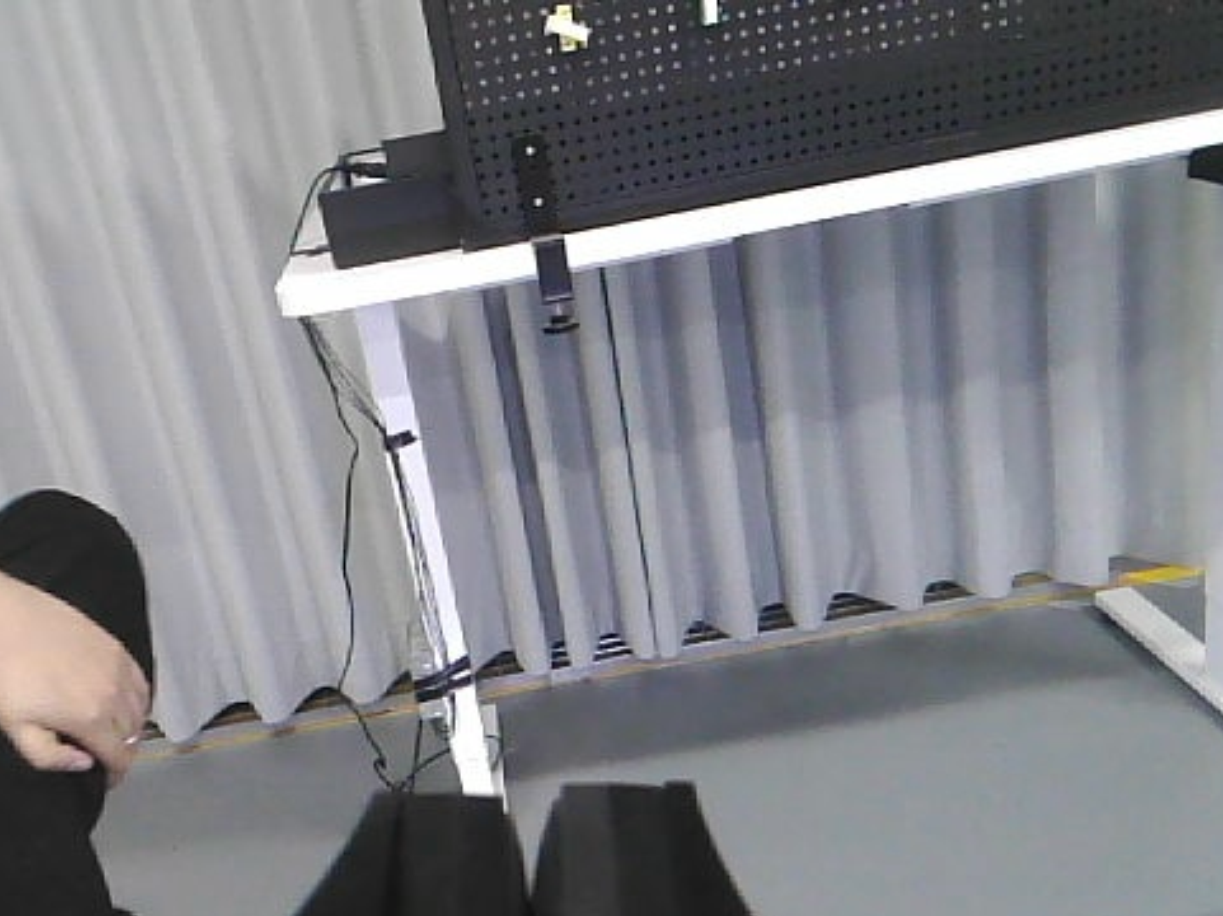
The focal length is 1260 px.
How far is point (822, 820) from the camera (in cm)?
162.7
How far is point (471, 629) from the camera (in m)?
2.085
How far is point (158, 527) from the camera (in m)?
1.978
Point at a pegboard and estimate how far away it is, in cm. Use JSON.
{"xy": [675, 113], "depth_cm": 113.5}
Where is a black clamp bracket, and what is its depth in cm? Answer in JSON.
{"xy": [535, 176], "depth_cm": 114.3}
